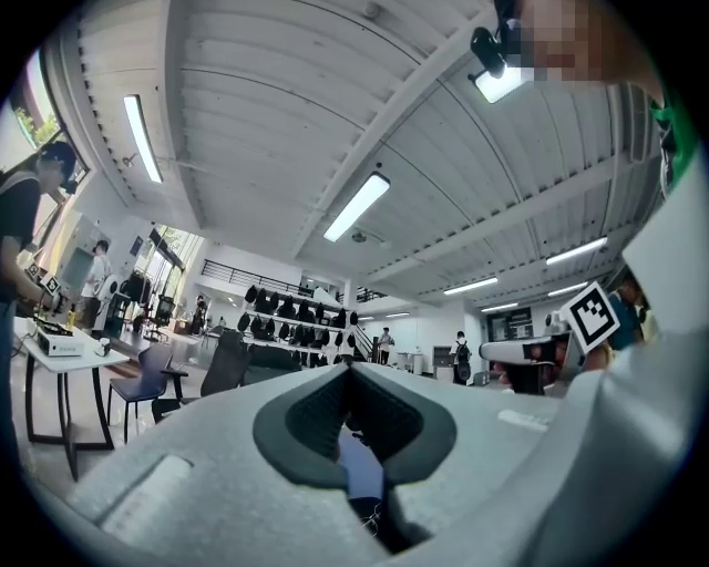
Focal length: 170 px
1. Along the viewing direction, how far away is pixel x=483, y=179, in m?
1.411
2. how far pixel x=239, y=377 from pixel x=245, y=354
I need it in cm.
17.3
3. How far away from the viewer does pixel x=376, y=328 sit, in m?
7.082
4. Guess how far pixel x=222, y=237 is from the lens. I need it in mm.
2673
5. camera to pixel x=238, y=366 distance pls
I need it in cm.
105.3
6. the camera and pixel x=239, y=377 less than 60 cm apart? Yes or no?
No
